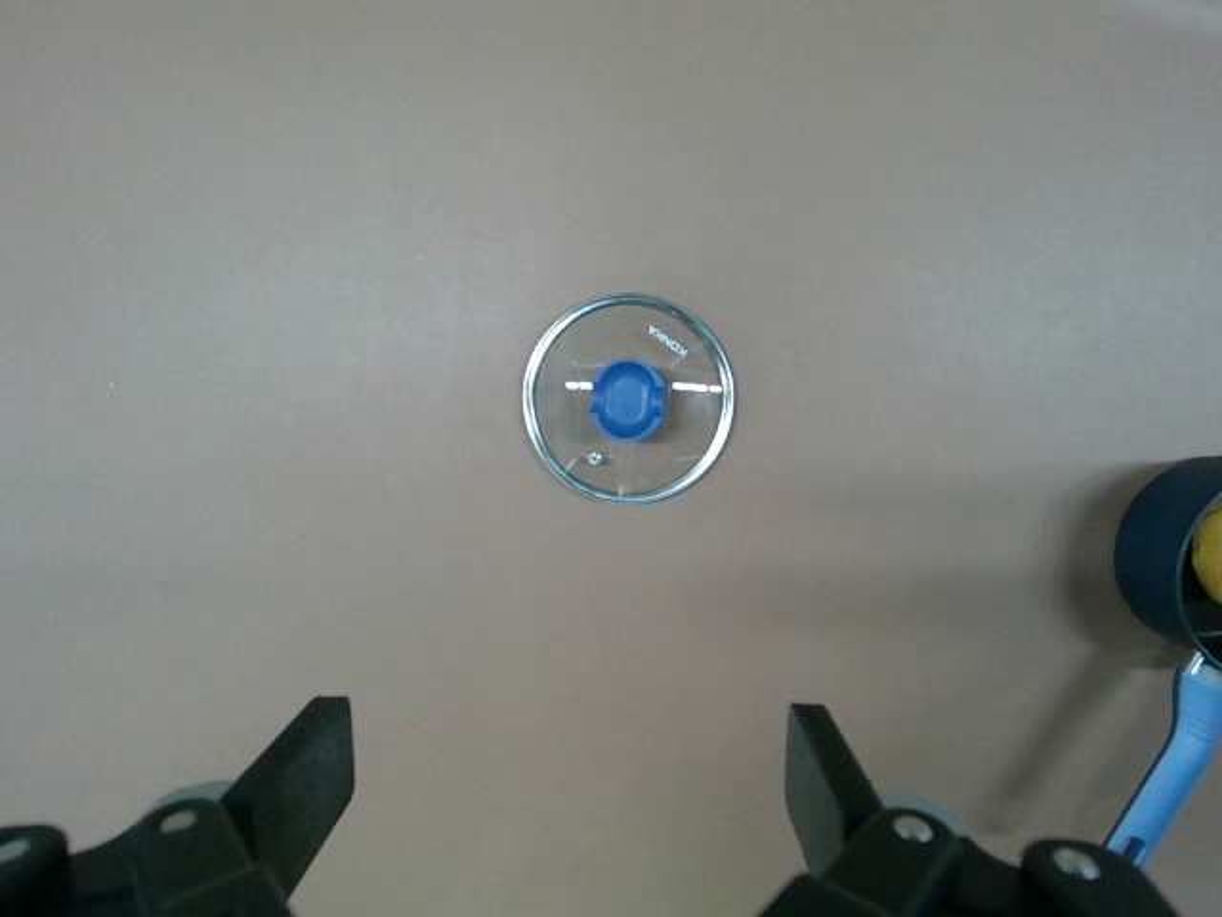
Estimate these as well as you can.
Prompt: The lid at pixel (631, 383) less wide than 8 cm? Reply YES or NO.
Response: NO.

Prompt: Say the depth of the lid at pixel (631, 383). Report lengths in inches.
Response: 21.9 in.

